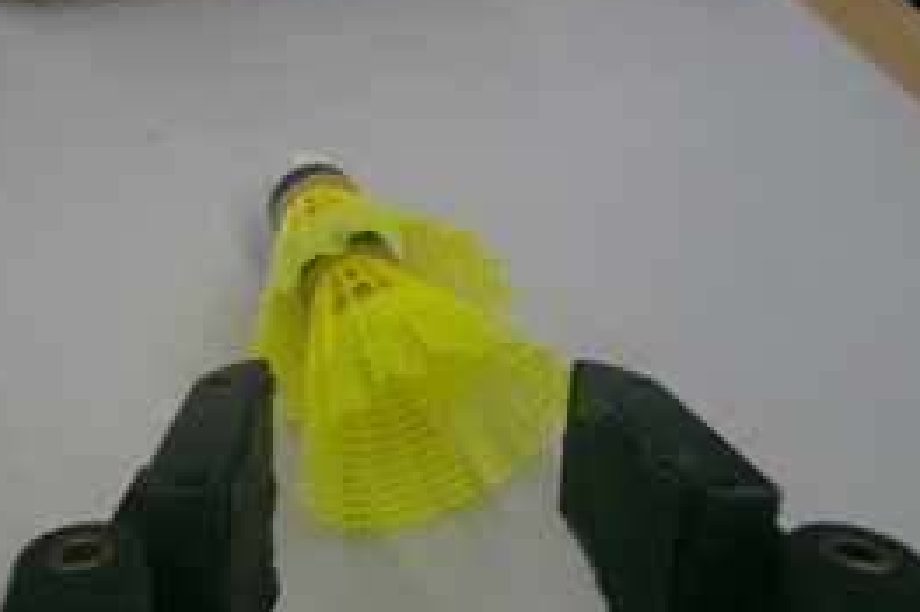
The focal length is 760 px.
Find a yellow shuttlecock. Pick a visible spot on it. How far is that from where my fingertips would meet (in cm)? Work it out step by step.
Where the fingertips would meet: at (415, 415), depth ~ 11.2 cm
Yellow shuttlecock: at (421, 396), depth ~ 19.6 cm
Ahead = object depth - fingertip depth = 19.6 - 11.2 = 8.4 cm
Right of the fingertips ~ 0.8 cm
Down from the fingertips ~ 0.0 cm
Straight-line distance = sqrt(ahead**2 + right**2 + down**2) = sqrt(8.4**2 + 0.8**2 + 0.0**2) = 8.4 cm
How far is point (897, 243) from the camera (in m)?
0.265
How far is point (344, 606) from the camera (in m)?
0.177
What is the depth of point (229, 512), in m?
0.075
